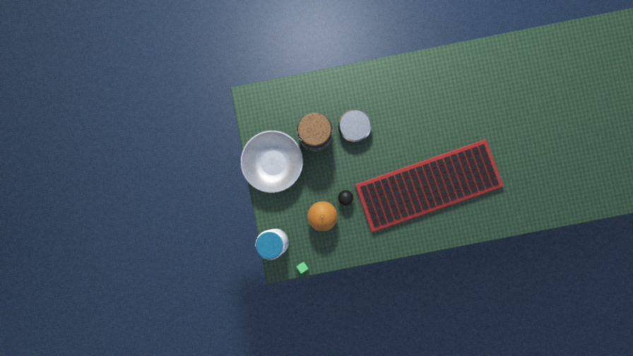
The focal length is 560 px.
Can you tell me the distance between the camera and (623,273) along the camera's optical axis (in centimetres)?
215.1

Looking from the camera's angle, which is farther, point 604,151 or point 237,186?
point 237,186

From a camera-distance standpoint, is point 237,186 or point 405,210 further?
point 237,186

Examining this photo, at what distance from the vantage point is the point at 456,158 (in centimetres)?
144.0

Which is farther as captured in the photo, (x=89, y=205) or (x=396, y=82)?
(x=89, y=205)

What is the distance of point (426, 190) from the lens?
4.713ft

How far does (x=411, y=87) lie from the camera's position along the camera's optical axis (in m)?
1.47

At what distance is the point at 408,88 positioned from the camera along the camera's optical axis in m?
1.47

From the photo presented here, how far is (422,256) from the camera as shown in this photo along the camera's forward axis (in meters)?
2.17

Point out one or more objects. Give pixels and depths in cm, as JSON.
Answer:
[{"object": "jar", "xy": [271, 244], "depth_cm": 130.2}, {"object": "ball", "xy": [345, 198], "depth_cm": 141.7}, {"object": "keyboard", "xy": [429, 186], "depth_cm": 144.0}]

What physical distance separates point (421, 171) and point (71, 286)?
4.974ft

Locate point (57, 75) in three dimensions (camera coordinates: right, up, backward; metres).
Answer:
(-1.044, 0.414, -2.255)

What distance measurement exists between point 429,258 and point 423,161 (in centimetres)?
82.6

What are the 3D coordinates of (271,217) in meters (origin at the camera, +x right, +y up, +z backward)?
(-0.117, -0.102, -1.459)

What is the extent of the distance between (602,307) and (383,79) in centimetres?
136.7

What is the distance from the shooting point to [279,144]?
1460 millimetres

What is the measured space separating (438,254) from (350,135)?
36.57 inches

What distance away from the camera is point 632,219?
2.16 meters
